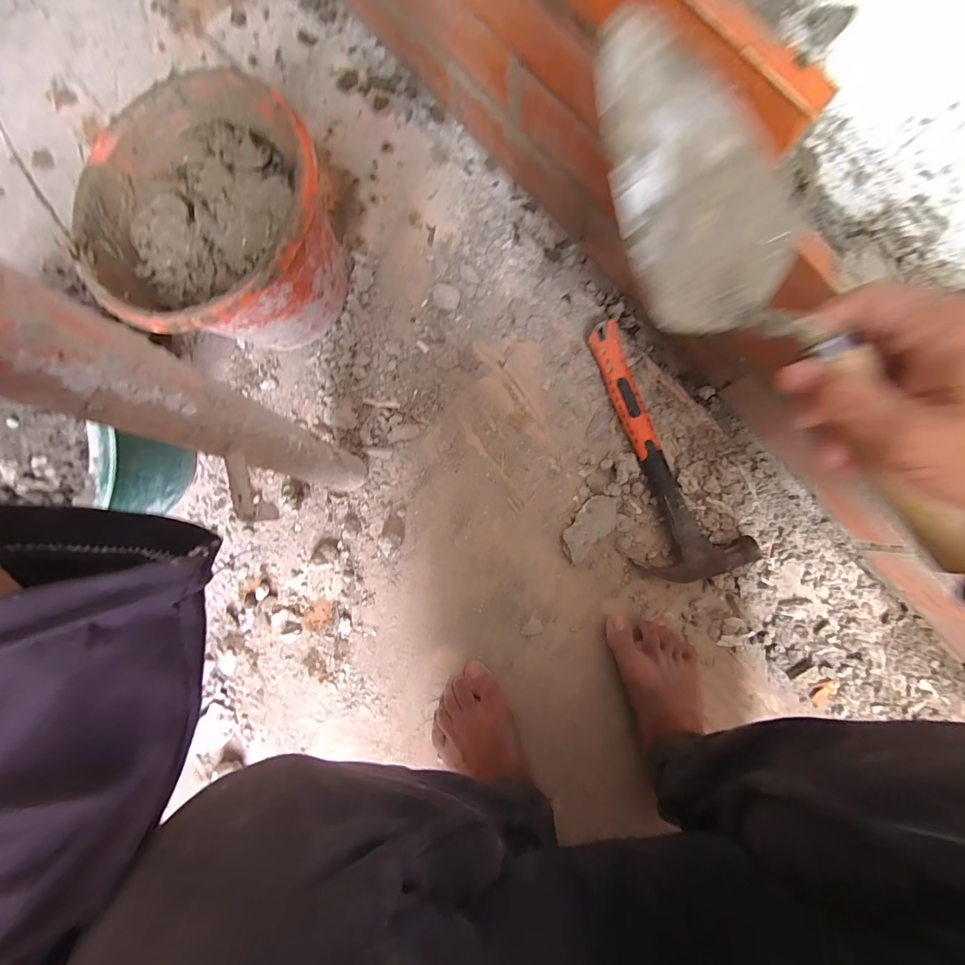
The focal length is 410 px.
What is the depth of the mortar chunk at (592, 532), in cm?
48.0
